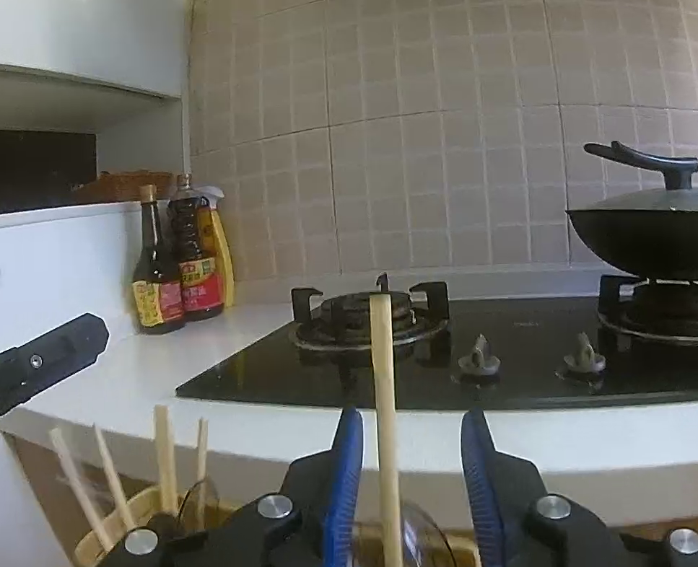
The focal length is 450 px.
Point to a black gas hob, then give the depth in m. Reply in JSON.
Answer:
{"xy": [525, 353], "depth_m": 0.442}

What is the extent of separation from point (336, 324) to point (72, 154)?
948 millimetres

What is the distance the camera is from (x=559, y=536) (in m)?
0.062

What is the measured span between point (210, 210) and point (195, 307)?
21.1 centimetres

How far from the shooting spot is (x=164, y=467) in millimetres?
213

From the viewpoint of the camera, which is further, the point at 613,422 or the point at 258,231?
the point at 258,231

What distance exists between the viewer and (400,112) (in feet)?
2.684

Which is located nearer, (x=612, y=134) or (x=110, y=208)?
(x=612, y=134)

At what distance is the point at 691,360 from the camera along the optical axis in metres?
0.344

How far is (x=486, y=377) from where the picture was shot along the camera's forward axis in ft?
1.298

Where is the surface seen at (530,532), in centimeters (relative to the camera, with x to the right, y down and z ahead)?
(3.2, 4.6, 6.7)

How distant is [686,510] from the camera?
20.6cm

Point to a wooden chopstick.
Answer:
[387,462]

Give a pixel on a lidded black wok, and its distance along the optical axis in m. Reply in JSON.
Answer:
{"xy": [669, 231], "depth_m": 0.370}

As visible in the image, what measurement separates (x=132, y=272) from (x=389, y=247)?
52.1 centimetres

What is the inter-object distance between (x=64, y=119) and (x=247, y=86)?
47.2cm

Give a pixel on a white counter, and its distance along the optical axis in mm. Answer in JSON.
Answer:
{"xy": [669, 433], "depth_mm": 242}

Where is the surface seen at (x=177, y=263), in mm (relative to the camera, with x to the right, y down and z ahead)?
(-330, -41, 805)

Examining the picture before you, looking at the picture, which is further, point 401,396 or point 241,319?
point 241,319

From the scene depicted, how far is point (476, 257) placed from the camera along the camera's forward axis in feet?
2.678

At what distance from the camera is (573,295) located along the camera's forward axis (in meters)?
0.712
